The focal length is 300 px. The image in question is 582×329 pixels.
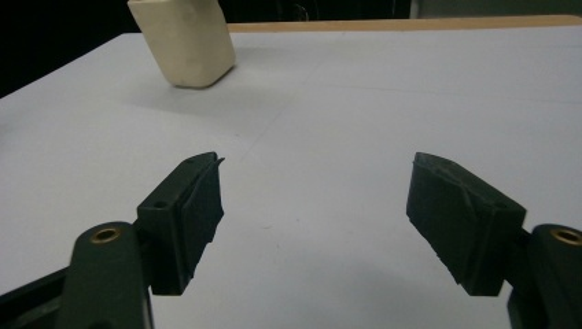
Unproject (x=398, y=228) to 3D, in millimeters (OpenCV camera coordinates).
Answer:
(68, 40, 187)

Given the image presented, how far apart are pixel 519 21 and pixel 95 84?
619 mm

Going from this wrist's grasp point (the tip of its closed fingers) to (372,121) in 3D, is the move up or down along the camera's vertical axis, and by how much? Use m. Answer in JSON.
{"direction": "up", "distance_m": 0.045}

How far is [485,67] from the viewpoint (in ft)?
0.974

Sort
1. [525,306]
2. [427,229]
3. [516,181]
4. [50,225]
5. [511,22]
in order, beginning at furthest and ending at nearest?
1. [511,22]
2. [50,225]
3. [516,181]
4. [427,229]
5. [525,306]

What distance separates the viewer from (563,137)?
0.214m

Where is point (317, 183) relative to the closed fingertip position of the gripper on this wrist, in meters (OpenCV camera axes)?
(0.012, 0.008, 0.115)

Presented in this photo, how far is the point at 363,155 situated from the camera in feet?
0.785

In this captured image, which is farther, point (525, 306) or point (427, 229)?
point (427, 229)

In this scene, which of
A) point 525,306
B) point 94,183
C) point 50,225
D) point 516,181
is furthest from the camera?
point 94,183

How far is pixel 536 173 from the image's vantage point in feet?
0.647

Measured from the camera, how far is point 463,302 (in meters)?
0.151

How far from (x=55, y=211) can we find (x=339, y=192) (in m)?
0.246

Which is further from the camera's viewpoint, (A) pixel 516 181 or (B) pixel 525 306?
(A) pixel 516 181

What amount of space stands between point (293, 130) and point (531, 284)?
0.229m

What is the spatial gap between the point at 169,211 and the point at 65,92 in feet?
1.722

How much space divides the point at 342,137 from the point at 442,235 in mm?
181

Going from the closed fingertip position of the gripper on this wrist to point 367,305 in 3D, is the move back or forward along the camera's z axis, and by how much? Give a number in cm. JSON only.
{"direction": "forward", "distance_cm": 4.6}

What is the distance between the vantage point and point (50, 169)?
31.1 centimetres

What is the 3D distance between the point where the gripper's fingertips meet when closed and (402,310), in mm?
94

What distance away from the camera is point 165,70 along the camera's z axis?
0.375 metres

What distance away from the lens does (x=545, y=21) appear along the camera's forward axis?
38.2cm

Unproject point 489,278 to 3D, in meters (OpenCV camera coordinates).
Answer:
(0.049, 0.028, 0.072)

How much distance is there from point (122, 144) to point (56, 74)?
350 mm

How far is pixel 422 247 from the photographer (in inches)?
6.90

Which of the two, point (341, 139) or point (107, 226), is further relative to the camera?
point (341, 139)

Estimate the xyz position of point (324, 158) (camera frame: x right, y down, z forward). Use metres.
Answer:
(0.028, -0.005, 0.245)
